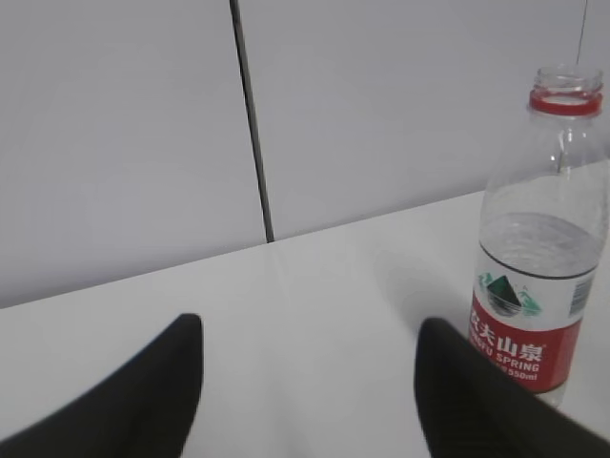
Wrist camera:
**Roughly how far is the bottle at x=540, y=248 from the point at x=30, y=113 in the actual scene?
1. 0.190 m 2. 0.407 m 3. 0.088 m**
2

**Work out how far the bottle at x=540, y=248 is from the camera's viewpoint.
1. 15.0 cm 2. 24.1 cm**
2

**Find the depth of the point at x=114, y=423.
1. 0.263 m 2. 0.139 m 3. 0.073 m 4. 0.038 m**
3

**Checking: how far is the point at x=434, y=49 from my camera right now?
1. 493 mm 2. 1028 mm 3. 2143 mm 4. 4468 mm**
1

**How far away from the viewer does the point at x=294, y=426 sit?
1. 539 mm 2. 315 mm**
2

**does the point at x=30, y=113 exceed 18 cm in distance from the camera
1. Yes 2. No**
1

